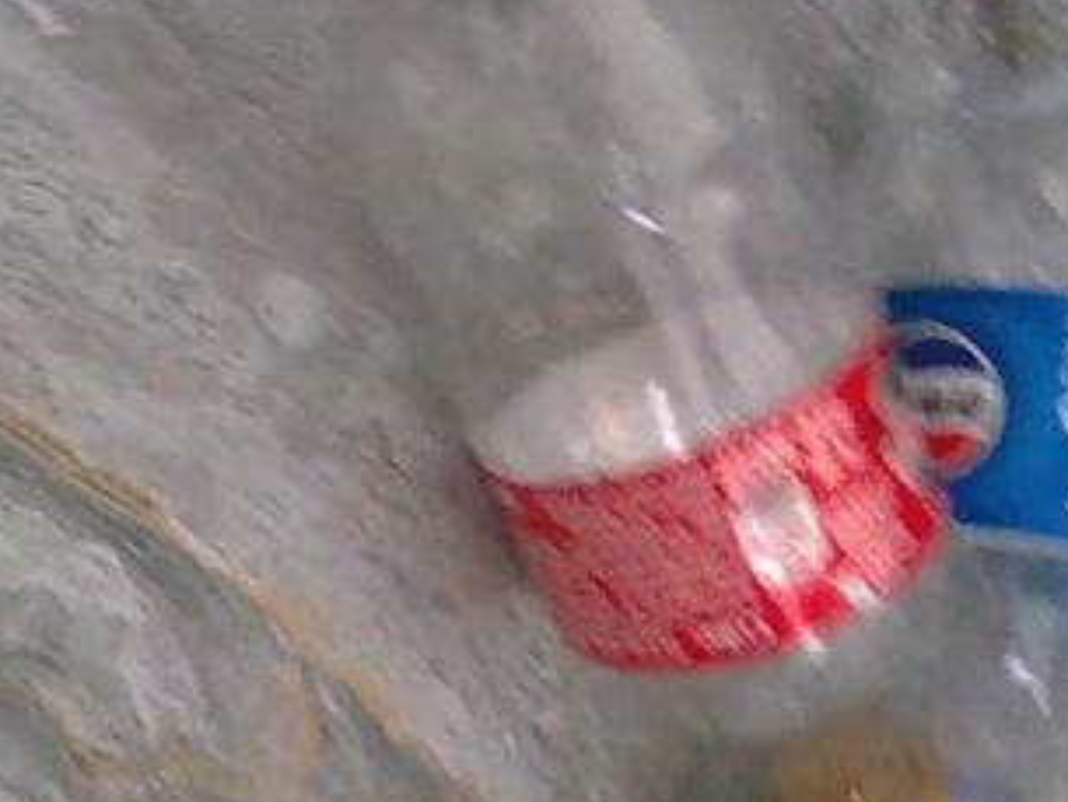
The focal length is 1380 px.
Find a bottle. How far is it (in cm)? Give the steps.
Position in the image: (597, 190)
Edge pixels: (505, 518), (885, 355)
Apparent size = sqrt((885 - 505)**2 + (518 - 355)**2) = 413 px
Real size ~ 5.6 cm
Depth = focal length * real size / apparent size = 1380 * 5.6 / 413 = 18.7 cm
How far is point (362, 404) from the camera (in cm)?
21.0
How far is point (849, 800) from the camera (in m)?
0.21
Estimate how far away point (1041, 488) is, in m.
0.22
